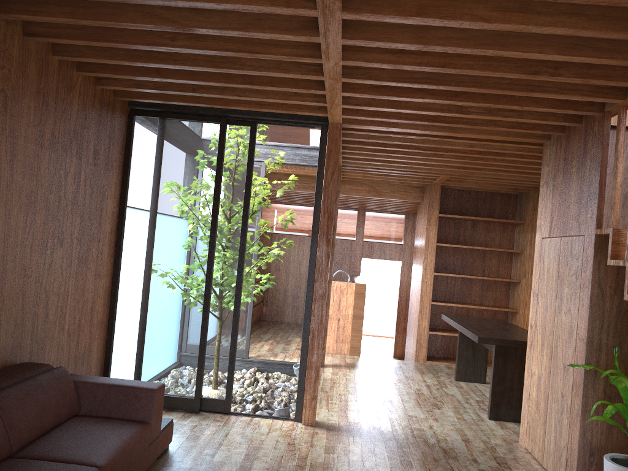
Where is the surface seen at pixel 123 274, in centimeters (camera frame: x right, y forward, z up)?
(-154, 420, -28)

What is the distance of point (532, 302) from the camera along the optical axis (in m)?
4.13

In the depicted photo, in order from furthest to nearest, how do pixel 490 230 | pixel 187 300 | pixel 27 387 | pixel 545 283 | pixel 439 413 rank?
pixel 490 230 > pixel 439 413 > pixel 187 300 > pixel 545 283 > pixel 27 387

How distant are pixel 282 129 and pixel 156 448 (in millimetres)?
4045

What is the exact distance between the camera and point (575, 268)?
3430mm

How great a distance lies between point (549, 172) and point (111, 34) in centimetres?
308

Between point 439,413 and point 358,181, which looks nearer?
point 439,413

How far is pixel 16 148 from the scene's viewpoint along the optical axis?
2.85m

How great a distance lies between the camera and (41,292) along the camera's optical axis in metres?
3.21

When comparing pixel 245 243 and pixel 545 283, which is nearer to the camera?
pixel 545 283

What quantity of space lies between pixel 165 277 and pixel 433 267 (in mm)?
3842

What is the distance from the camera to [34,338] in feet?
10.4

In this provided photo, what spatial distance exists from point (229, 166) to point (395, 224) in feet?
18.7

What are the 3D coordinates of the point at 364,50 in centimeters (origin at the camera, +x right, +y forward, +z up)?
(21, 276, 96)

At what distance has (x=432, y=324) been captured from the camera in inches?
289

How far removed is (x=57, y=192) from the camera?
329 cm

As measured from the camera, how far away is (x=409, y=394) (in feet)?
17.4

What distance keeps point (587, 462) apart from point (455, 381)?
2869 mm

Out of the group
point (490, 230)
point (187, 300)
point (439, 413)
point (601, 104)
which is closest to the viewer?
point (601, 104)

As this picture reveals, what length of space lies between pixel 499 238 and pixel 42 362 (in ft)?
19.1

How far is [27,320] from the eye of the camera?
309cm

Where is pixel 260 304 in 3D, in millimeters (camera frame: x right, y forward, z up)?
(-1052, 9139, -1107)

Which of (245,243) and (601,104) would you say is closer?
(601,104)
